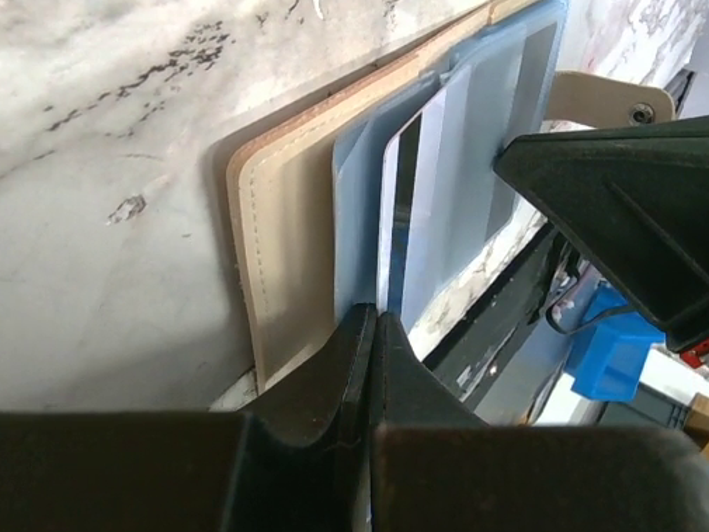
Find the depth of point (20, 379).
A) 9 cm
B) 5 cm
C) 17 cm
A
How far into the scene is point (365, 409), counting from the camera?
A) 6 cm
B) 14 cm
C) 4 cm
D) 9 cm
D
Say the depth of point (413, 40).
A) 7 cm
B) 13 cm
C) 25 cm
B
